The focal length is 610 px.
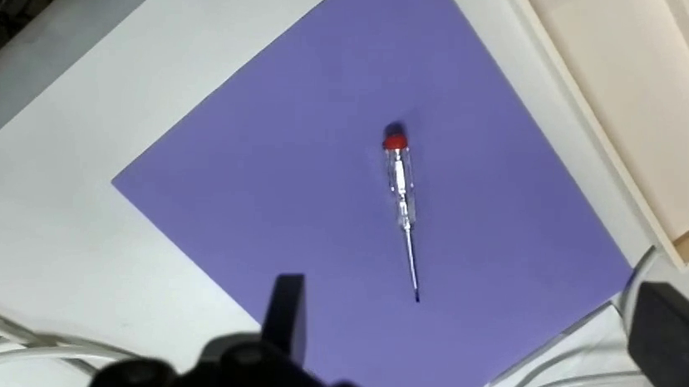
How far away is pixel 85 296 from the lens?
1.510 ft

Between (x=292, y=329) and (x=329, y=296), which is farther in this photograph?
(x=329, y=296)

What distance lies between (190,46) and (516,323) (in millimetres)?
329

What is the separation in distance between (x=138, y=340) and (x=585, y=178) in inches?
14.44

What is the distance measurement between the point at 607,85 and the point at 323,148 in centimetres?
20.6

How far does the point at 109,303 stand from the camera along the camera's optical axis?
0.463m

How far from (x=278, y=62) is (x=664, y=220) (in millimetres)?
319

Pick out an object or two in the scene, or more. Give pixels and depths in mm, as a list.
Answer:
- purple mat (313,163): 437 mm
- screwdriver (402,183): 439 mm

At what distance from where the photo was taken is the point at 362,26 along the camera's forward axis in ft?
1.340

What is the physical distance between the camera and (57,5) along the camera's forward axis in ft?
1.296

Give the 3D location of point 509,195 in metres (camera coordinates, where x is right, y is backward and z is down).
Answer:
(0.125, -0.458, 0.002)

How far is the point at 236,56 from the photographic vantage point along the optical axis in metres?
0.409

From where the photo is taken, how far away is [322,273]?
1.531 feet

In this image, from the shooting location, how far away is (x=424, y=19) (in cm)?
41.0

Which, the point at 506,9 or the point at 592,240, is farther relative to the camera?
the point at 592,240

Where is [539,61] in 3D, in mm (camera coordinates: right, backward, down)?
(135, -425, -91)

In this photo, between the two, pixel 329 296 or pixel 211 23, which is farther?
pixel 329 296

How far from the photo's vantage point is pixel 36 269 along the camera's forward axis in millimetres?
451
